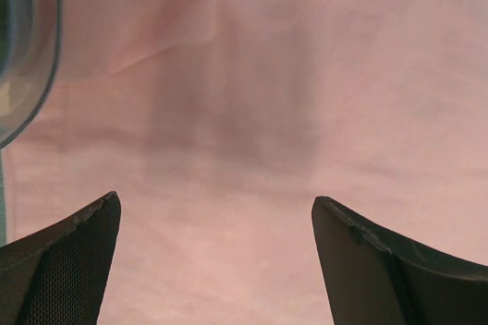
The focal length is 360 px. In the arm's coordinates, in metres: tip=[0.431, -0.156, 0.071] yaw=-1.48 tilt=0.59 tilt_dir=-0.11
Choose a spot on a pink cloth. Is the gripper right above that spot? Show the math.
Pink cloth: pixel (236, 120)
Where the gripper would land: (206, 163)
Offset right in the image ≈ 0.016 m
Offset up in the image ≈ 0.024 m
Image right, in the arm's axes = (cos(yaw), sin(yaw)) = (cos(-1.48), sin(-1.48)) = (0.091, -0.996)
Image up, in the arm's axes = (-sin(yaw), cos(yaw)) = (0.996, 0.091)
Move = offset right × image right + offset up × image up = 0.016 × (0.091, -0.996) + 0.024 × (0.996, 0.091) = (0.025, -0.014) m
New position = tip + move = (0.431, -0.156) + (0.025, -0.014) = (0.456, -0.170) m
Length of the move = √(0.025² + (-0.014)²) = 0.029 m
Lined up (within 0.02 m)? 0.029 ≥ 0.02, so no
